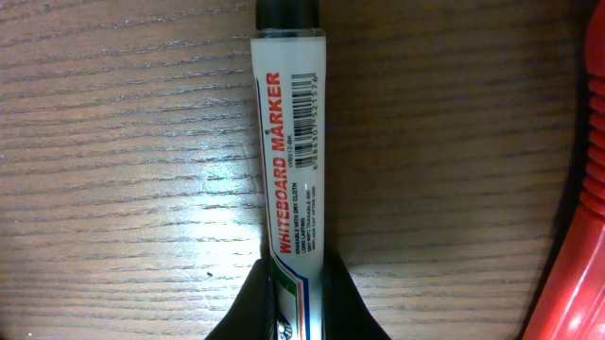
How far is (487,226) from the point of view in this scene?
8.8 centimetres

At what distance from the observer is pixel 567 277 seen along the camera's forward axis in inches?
3.24

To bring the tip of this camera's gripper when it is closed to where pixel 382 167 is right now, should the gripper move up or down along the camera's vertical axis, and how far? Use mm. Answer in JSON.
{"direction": "up", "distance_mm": 35}

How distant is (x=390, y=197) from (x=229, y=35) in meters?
0.060

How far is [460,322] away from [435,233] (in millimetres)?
38

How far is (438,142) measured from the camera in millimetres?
80

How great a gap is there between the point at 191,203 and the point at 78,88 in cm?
4.4

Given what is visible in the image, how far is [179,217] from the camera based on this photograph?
0.096 metres

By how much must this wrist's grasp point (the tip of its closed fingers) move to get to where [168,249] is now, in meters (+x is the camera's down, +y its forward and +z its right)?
(-0.008, 0.007, -0.043)

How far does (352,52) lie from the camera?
73mm

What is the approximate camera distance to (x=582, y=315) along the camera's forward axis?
0.275 feet

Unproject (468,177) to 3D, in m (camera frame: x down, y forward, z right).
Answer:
(0.002, 0.082, 0.046)

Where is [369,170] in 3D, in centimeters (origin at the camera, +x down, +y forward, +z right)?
(0.0, 8.4, 1.9)

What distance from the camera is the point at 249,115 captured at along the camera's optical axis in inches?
3.21

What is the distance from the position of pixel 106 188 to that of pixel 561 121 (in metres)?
0.127

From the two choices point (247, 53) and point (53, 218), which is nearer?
point (247, 53)

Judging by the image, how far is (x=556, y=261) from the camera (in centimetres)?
8.5

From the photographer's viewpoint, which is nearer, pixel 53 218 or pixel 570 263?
pixel 570 263

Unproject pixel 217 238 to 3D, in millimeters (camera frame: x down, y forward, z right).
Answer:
(22, 98, -26)

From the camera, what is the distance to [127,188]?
0.308ft

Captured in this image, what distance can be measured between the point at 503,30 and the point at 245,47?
60mm

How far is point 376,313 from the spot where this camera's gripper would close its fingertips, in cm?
3.1

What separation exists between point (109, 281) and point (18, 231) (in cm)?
3.4

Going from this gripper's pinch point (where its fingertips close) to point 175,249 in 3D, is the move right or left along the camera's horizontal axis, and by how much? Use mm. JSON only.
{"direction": "left", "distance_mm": 41}
